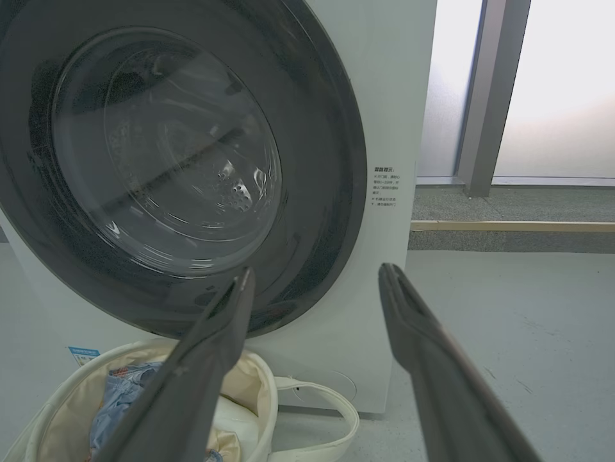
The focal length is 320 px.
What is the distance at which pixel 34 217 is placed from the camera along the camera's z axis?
41.4cm

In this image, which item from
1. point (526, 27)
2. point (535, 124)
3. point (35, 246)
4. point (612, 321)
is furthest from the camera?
point (535, 124)

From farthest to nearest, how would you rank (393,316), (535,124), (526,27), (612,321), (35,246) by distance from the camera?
(535,124)
(526,27)
(612,321)
(35,246)
(393,316)

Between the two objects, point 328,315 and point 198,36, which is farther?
point 328,315

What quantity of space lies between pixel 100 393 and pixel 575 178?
1756mm

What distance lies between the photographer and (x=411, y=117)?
12.77 inches

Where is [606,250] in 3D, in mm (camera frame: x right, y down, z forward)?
(1034, 68, 1033)

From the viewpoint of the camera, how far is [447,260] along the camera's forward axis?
1.062 meters

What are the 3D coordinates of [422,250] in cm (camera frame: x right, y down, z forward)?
(41.1, 7.0, 112.1)

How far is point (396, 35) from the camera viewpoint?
29.2cm

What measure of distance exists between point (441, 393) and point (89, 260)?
1.649 feet

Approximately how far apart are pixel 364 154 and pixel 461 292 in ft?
2.492

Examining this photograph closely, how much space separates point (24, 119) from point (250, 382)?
456mm

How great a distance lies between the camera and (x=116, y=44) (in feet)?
1.107

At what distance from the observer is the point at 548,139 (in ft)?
4.073

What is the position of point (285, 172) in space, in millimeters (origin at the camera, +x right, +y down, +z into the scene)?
(-25, -64, 348)

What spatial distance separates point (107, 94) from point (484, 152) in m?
1.202

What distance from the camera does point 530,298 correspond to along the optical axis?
2.825 ft

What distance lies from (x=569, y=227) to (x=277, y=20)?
1.186 metres

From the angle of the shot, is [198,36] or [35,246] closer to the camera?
[198,36]

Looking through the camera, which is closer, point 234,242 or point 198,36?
point 198,36

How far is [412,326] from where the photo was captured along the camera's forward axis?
82 mm

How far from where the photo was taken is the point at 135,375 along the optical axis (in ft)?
1.574
